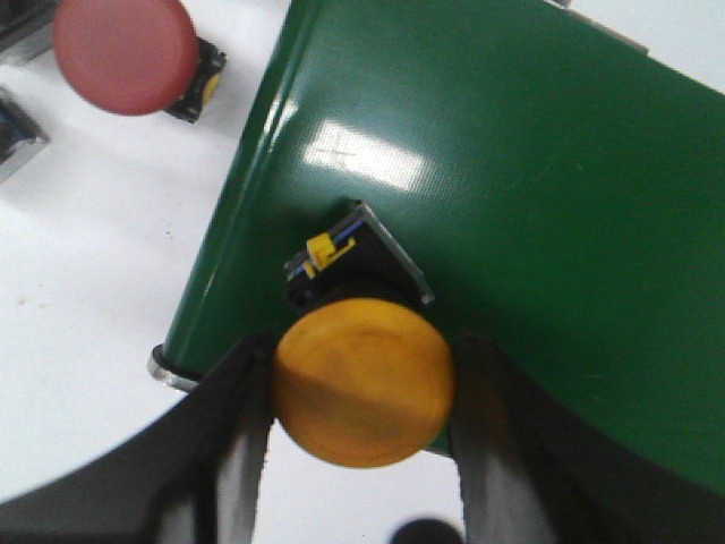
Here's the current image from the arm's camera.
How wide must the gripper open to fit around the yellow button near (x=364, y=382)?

Just about 3.8 cm.

